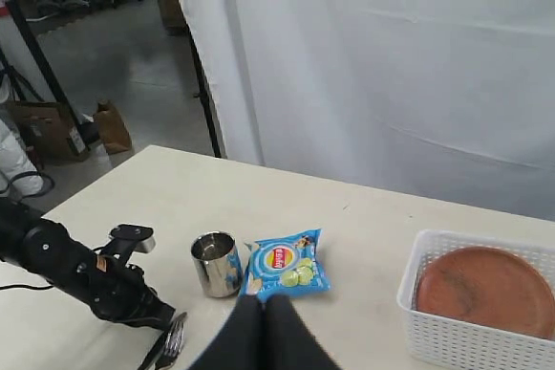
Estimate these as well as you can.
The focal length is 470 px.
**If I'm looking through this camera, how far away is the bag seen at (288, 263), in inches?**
26.8 inches

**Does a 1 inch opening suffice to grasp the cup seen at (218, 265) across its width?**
nope

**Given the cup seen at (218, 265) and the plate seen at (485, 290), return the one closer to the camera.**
the plate

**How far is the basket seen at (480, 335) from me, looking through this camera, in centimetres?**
48.6 centimetres

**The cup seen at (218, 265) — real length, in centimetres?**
10.0 centimetres

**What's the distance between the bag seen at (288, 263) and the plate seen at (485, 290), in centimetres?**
25.3 centimetres

